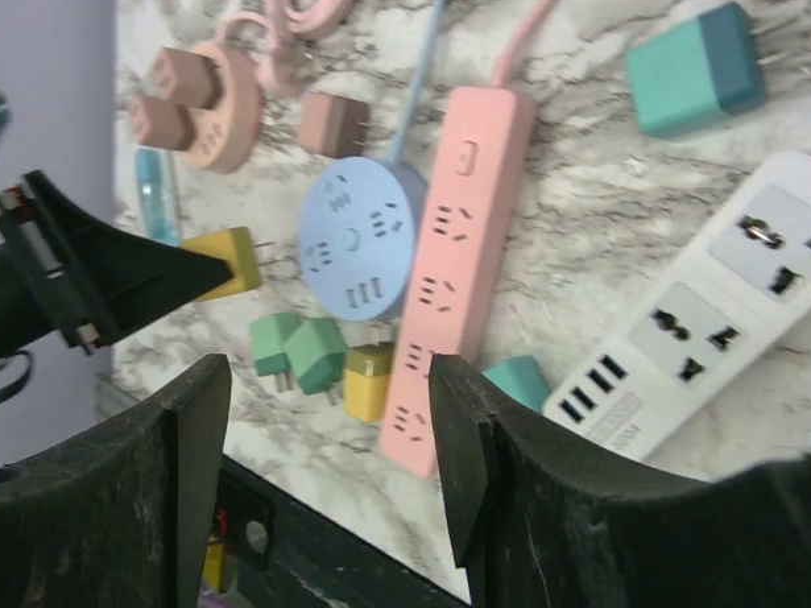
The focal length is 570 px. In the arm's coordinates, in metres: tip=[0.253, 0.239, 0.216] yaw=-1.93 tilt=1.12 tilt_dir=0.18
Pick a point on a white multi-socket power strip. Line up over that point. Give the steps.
White multi-socket power strip: at (802, 226)
Where the gripper would land: (601, 334)
Gap right in the image ≈ 0.077 m
Gap up in the image ≈ 0.043 m
Image right, in the arm's axes = (cos(yaw), sin(yaw)) = (cos(-1.93), sin(-1.93)) = (-0.352, -0.936)
Image up, in the arm's axes = (-sin(yaw), cos(yaw)) = (0.936, -0.352)
Move = gap right × image right + gap up × image up = 0.077 × (-0.352, -0.936) + 0.043 × (0.936, -0.352) = (0.013, -0.087) m
Target = tip + move = (0.253, 0.239) + (0.013, -0.087) = (0.266, 0.152) m
Distance to move = √(0.013² + (-0.087)²) = 0.088 m
Lined up already (within 0.02 m)? 0.088 ≥ 0.02, so no
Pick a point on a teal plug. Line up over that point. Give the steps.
Teal plug: at (696, 77)
Where the gripper would land: (601, 334)
Gap right in the image ≈ 0.043 m
Gap up in the image ≈ 0.108 m
Image right, in the arm's axes = (cos(yaw), sin(yaw)) = (cos(-1.93), sin(-1.93)) = (-0.352, -0.936)
Image up, in the arm's axes = (-sin(yaw), cos(yaw)) = (0.936, -0.352)
Move = gap right × image right + gap up × image up = 0.043 × (-0.352, -0.936) + 0.108 × (0.936, -0.352) = (0.086, -0.078) m
Target = tip + move = (0.253, 0.239) + (0.086, -0.078) = (0.339, 0.161) m
Distance to move = √(0.086² + (-0.078)²) = 0.116 m
Lined up already (within 0.02 m)? 0.116 ≥ 0.02, so no
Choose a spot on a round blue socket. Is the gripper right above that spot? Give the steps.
Round blue socket: at (363, 206)
Where the gripper would land: (601, 334)
Gap right in the image ≈ -0.150 m
Gap up in the image ≈ 0.077 m
Image right, in the arm's axes = (cos(yaw), sin(yaw)) = (cos(-1.93), sin(-1.93)) = (-0.352, -0.936)
Image up, in the arm's axes = (-sin(yaw), cos(yaw)) = (0.936, -0.352)
Move = gap right × image right + gap up × image up = -0.150 × (-0.352, -0.936) + 0.077 × (0.936, -0.352) = (0.125, 0.113) m
Target = tip + move = (0.253, 0.239) + (0.125, 0.113) = (0.378, 0.352) m
Distance to move = √(0.125² + 0.113²) = 0.169 m
Lined up (within 0.02 m)? 0.169 ≥ 0.02, so no
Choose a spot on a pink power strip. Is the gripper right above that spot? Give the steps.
Pink power strip: at (491, 114)
Where the gripper would land: (601, 334)
Gap right in the image ≈ -0.054 m
Gap up in the image ≈ 0.114 m
Image right, in the arm's axes = (cos(yaw), sin(yaw)) = (cos(-1.93), sin(-1.93)) = (-0.352, -0.936)
Image up, in the arm's axes = (-sin(yaw), cos(yaw)) = (0.936, -0.352)
Move = gap right × image right + gap up × image up = -0.054 × (-0.352, -0.936) + 0.114 × (0.936, -0.352) = (0.126, 0.010) m
Target = tip + move = (0.253, 0.239) + (0.126, 0.010) = (0.379, 0.249) m
Distance to move = √(0.126² + 0.010²) = 0.126 m
Lined up (within 0.02 m)? 0.126 ≥ 0.02, so no
